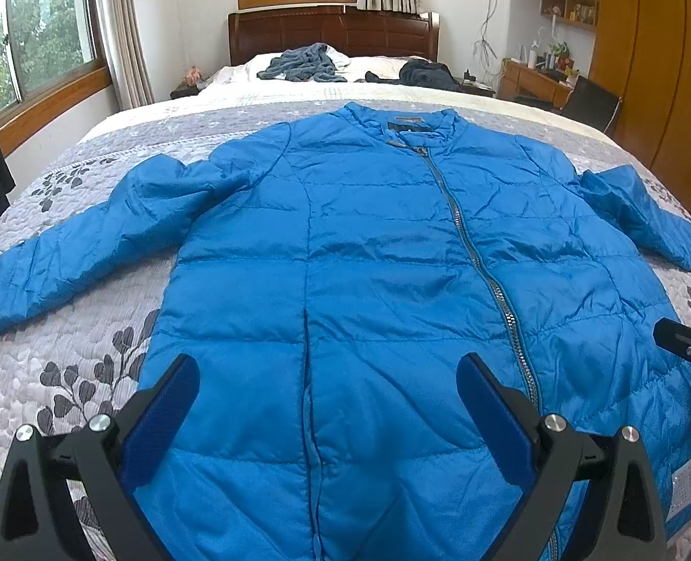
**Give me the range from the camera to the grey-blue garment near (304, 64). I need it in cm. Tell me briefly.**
181.4 centimetres.

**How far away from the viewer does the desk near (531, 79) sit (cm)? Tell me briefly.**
Depth: 180.4 centimetres.

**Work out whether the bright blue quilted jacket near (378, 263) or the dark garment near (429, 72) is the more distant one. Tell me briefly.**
The dark garment is further away.

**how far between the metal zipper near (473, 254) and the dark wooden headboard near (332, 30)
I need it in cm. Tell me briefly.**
Looks like 267.4 centimetres.

